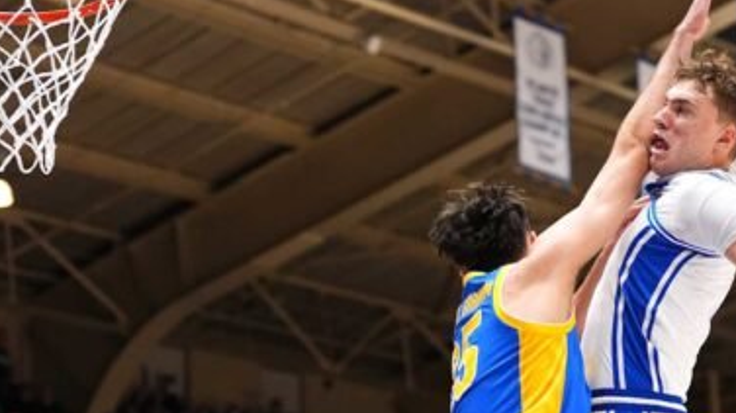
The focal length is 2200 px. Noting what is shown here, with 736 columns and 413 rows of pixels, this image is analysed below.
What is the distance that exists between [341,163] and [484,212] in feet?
58.6

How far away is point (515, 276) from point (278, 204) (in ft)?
61.8

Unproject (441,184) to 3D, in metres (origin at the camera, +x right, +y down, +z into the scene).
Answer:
(0.88, -0.26, 26.20)

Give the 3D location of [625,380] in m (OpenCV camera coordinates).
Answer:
(0.69, 0.47, 5.87)

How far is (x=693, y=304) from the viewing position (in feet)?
19.3

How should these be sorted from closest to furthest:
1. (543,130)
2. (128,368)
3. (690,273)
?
(690,273)
(543,130)
(128,368)

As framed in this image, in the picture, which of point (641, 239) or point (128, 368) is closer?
point (641, 239)

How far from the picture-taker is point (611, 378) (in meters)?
5.91

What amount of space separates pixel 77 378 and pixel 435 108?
7.30m

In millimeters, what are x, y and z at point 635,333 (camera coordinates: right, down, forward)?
(714, 340, 5864)

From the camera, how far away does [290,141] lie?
80.3 feet

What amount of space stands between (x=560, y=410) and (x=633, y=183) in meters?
0.65

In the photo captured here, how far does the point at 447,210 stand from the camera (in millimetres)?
6270

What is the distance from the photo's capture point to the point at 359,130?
23.9 meters

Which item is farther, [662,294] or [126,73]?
[126,73]

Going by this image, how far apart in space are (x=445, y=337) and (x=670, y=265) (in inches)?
996

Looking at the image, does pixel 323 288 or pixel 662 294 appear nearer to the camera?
pixel 662 294

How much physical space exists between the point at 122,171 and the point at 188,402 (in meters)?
5.61

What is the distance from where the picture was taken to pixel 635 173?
19.5 feet

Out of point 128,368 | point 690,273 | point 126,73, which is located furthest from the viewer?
point 128,368

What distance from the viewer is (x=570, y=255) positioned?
5.91 meters

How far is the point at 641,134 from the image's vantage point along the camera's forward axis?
19.7 feet

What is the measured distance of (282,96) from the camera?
23776mm
